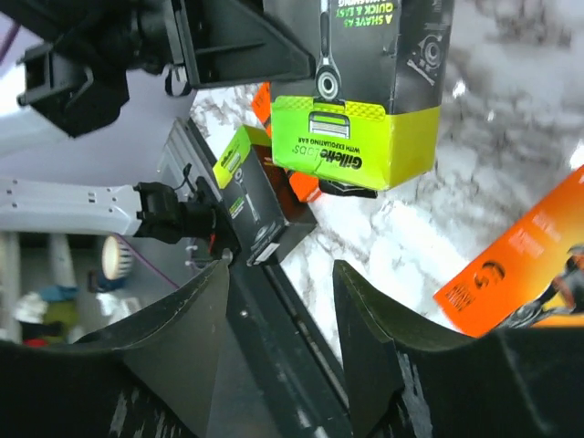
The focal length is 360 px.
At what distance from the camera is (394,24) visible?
177mm

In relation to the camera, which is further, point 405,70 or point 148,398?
point 405,70

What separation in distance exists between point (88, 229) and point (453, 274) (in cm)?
47.6

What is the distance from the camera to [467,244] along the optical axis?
0.33 metres

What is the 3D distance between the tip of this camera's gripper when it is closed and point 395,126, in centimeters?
10.4

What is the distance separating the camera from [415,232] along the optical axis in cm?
36.8

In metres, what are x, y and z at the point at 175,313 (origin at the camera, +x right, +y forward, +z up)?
(-0.030, 0.090, -0.023)

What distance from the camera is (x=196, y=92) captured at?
770 mm

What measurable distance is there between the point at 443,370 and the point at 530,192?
1.011 feet

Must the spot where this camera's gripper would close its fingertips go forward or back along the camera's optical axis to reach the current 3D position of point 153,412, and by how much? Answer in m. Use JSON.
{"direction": "back", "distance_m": 0.080}

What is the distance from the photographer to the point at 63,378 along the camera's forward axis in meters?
0.05

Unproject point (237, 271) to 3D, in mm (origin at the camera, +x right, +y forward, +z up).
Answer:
(-94, 592, -83)

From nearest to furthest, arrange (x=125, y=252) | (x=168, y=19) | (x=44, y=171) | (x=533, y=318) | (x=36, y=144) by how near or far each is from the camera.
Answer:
(x=168, y=19), (x=533, y=318), (x=36, y=144), (x=44, y=171), (x=125, y=252)

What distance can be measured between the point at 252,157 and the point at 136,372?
449 mm

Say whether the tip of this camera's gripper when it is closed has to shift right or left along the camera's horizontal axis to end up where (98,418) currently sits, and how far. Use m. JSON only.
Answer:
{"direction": "left", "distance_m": 0.025}

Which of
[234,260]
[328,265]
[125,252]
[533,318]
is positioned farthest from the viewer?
[125,252]

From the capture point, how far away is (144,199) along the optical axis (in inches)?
21.64

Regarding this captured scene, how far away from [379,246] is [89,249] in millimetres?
1013

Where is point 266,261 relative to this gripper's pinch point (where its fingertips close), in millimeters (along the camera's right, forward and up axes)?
(-32, 345, -36)

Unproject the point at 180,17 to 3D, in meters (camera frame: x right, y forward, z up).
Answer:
(-0.076, 0.235, 0.135)

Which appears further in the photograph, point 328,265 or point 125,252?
point 125,252

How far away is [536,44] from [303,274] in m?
0.35

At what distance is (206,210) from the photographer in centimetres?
63.0

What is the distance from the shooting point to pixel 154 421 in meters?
0.07

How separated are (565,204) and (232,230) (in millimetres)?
459

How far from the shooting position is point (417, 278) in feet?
1.20

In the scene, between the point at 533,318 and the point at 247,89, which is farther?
the point at 247,89
